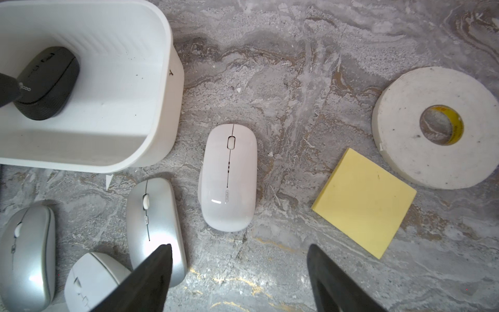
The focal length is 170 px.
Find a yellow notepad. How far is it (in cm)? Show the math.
Pixel: (364, 199)
Opposite edges: (344, 233), (385, 170)
Size in the image = sqrt((385 - 344)**2 + (233 - 170)**2) = 75 px
True size ~ 7.6 cm
Distance = focal length * true size / size in the image = 170 * 7.6 / 75 = 17.2 cm
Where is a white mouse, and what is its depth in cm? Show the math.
Pixel: (227, 176)
Opposite edges: (199, 176), (256, 178)
Size in the image = sqrt((256 - 199)**2 + (178 - 176)**2) = 57 px
True size ~ 6.0 cm
Distance = focal length * true size / size in the image = 170 * 6.0 / 57 = 17.9 cm
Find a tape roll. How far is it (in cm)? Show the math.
Pixel: (401, 102)
Opposite edges: (435, 67), (435, 188)
Size in the image = 188 - 67 = 121 px
True size ~ 12.4 cm
Distance = focal length * true size / size in the image = 170 * 12.4 / 121 = 17.4 cm
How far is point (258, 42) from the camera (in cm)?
23.0
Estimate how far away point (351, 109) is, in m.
0.21
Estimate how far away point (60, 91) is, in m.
0.23
